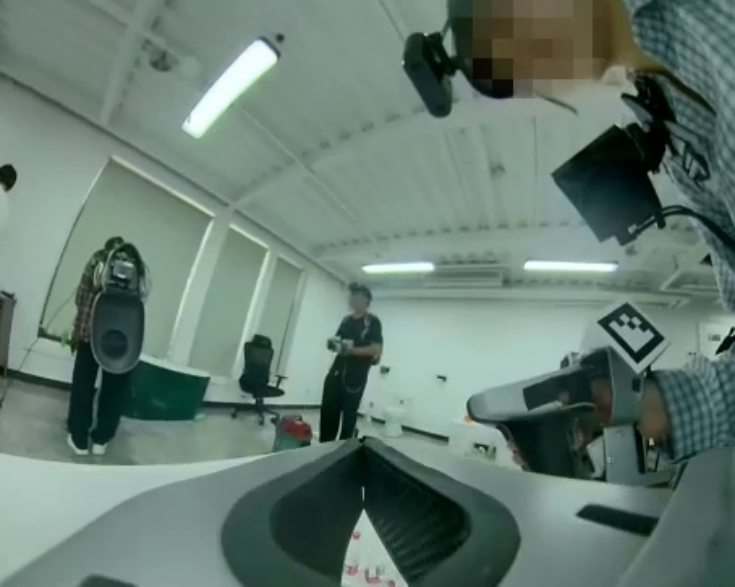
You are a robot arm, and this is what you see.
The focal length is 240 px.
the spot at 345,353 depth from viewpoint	222 centimetres
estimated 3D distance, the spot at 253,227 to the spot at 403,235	226 centimetres
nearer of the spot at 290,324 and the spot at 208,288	the spot at 208,288
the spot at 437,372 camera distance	407 centimetres
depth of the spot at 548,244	279 centimetres
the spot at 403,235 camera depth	350 centimetres
